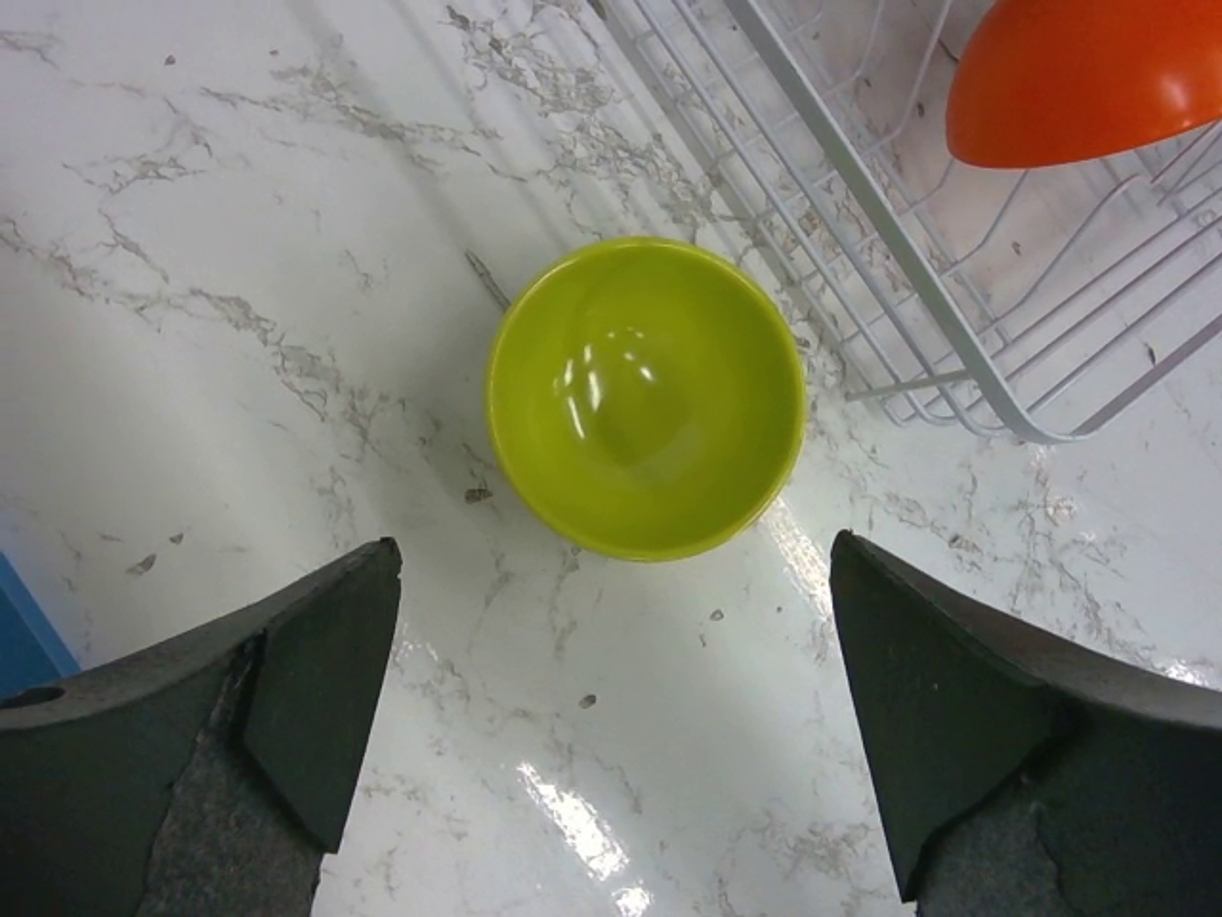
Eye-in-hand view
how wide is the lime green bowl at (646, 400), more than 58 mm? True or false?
True
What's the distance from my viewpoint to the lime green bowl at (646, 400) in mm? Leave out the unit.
299
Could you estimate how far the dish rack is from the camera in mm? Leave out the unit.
342
